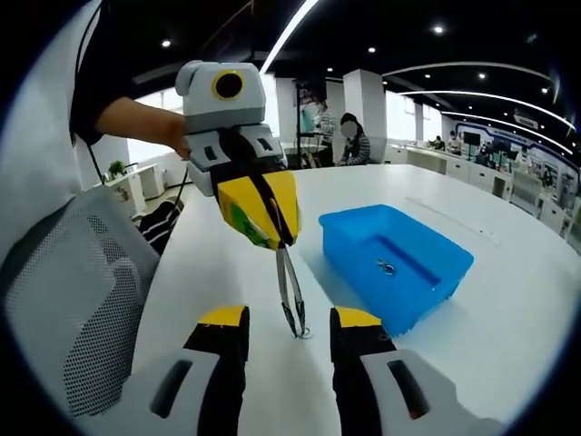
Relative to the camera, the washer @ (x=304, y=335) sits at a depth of 14.6 cm.
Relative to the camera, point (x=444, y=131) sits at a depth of 438.0 cm.
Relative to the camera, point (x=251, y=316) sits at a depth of 16.7 cm.
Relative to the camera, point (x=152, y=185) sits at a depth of 318.2 cm.
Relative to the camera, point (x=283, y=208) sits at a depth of 10.5 cm.
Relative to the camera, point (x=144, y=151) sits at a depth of 331.6 cm.
